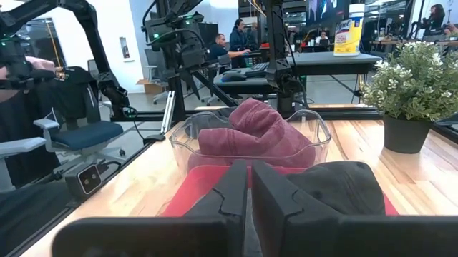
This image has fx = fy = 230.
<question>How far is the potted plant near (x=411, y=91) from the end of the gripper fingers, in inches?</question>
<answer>17.4</answer>
